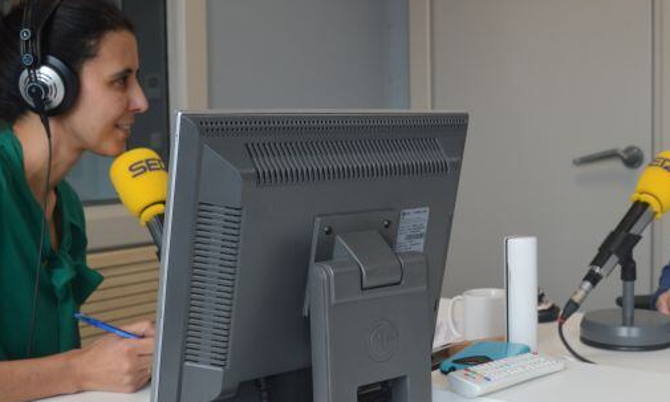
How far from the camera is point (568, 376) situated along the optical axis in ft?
3.93

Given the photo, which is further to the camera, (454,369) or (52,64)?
(52,64)

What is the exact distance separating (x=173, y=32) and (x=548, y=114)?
143cm

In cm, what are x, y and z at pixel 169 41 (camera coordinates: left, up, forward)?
(55, 53, 299)

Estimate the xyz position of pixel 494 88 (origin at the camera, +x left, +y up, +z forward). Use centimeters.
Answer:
(-64, 45, 351)

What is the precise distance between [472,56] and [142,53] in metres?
1.34

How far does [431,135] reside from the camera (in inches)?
43.2

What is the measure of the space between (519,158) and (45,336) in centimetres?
226

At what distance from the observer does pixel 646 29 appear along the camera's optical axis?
3.13m

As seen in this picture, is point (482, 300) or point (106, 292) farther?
point (106, 292)

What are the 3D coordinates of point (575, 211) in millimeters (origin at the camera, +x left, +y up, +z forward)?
(-912, -41, 3315)

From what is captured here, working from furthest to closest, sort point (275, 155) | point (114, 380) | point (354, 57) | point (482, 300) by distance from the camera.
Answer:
1. point (354, 57)
2. point (482, 300)
3. point (114, 380)
4. point (275, 155)

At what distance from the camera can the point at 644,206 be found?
146 centimetres

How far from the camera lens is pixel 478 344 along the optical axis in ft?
4.37

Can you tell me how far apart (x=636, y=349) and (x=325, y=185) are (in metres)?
0.81

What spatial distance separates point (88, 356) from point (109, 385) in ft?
0.18

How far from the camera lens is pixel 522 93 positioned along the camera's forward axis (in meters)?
3.43

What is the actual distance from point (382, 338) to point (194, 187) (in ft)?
0.87

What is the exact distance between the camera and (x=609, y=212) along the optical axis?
324 centimetres

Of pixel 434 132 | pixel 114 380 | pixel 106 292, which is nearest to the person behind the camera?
pixel 434 132

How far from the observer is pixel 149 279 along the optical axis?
2834mm

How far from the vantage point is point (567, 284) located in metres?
3.35
